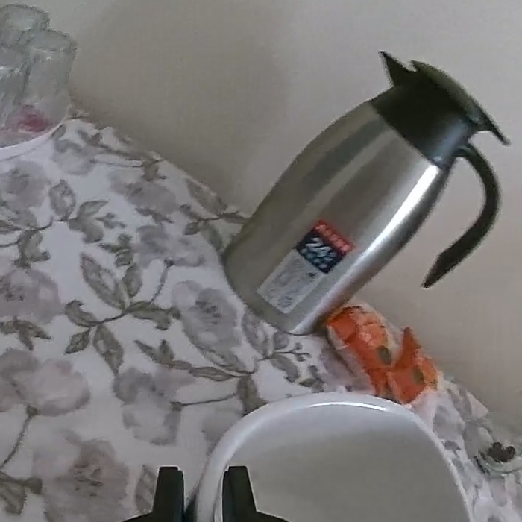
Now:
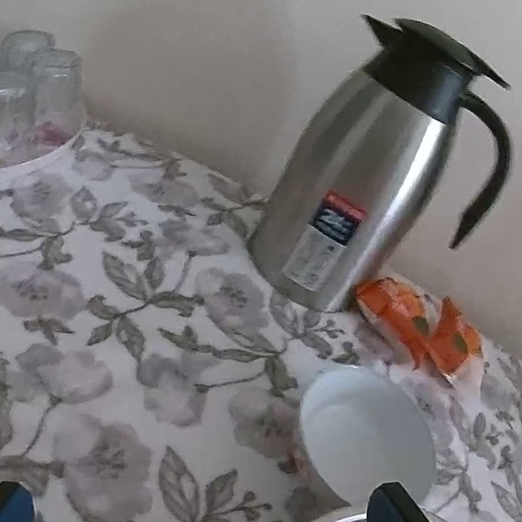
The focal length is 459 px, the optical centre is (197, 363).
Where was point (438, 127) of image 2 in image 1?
[435, 172]
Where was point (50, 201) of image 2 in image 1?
[28, 192]
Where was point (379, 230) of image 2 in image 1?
[358, 262]
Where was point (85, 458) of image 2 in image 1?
[63, 475]
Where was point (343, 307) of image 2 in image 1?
[310, 330]
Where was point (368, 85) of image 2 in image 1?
[373, 121]
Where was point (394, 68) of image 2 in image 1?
[402, 109]
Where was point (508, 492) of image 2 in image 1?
hidden
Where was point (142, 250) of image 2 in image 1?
[121, 255]
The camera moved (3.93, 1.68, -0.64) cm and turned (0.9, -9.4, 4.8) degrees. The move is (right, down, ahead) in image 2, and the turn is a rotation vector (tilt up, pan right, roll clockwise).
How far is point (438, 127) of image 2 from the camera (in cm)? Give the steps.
Same point in image 1: (435, 172)
Lens distortion: too large to triangulate
Depth by eye ≈ 28.3 cm
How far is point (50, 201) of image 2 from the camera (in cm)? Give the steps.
Same point in image 1: (28, 192)
Lens distortion: too large to triangulate
Depth by eye ≈ 40.3 cm
